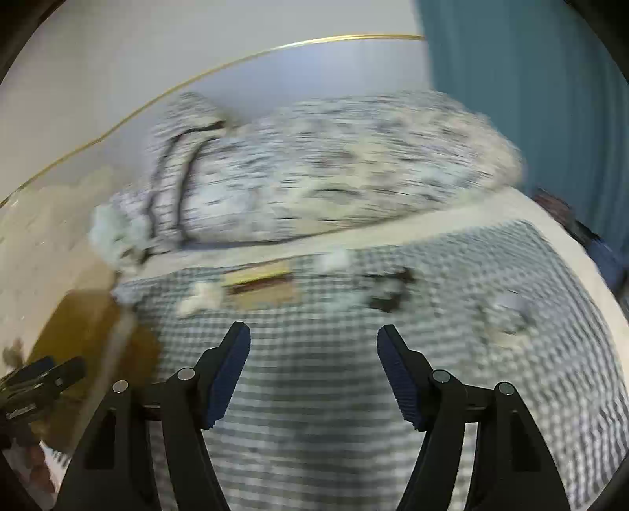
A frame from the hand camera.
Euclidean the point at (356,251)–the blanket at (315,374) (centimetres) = 25.5
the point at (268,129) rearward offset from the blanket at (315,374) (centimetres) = 28.6
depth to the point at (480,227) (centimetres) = 43.1
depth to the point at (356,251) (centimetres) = 46.8
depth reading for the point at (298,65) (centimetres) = 86.2
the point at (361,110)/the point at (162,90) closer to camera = point at (361,110)
